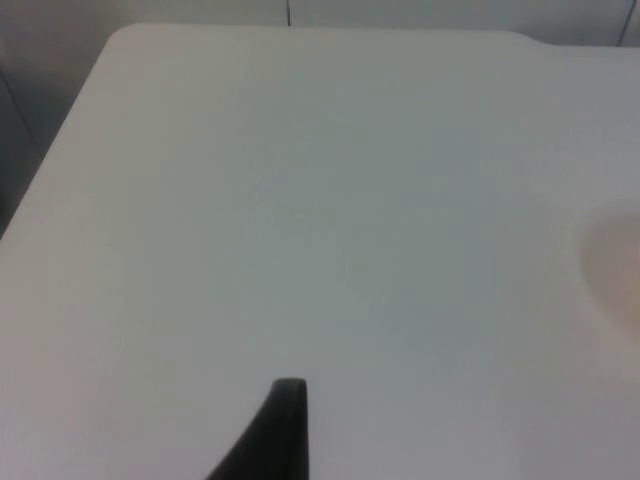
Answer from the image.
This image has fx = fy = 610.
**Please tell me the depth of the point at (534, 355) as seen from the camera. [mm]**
451

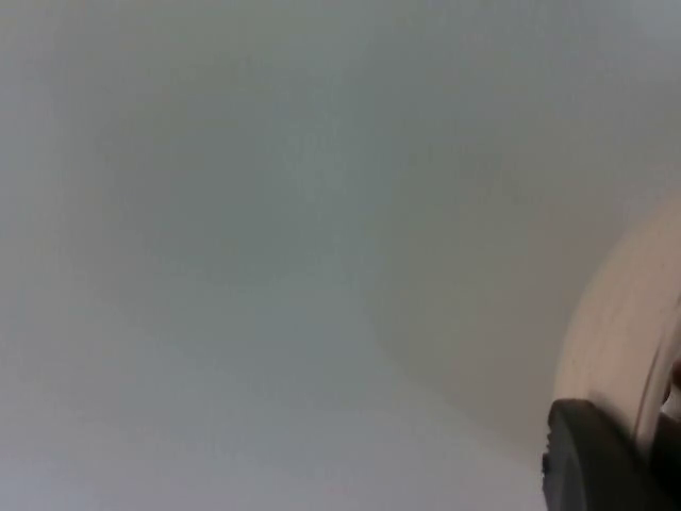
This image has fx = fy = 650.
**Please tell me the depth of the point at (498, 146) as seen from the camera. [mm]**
204

